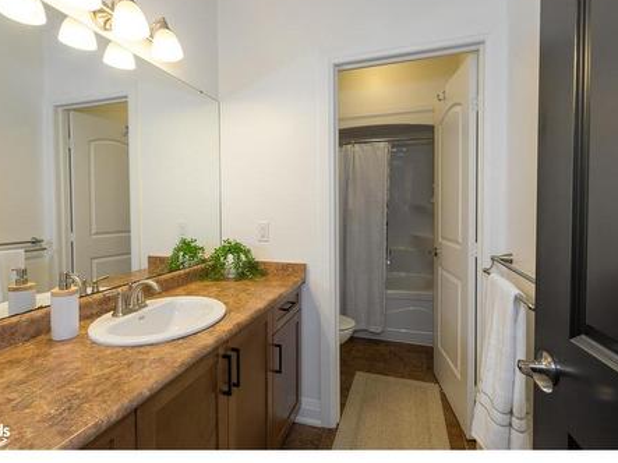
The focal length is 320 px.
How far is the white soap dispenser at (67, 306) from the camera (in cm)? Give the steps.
Opposite edges: (65, 271), (64, 340)
Physical size ≈ 20.9 cm
Size in the image = sqrt((65 - 64)^2 + (340 - 271)^2) = 69 px
Depth = focal length * physical size / size in the image = 320 * 20.9 / 69 = 96.9 cm
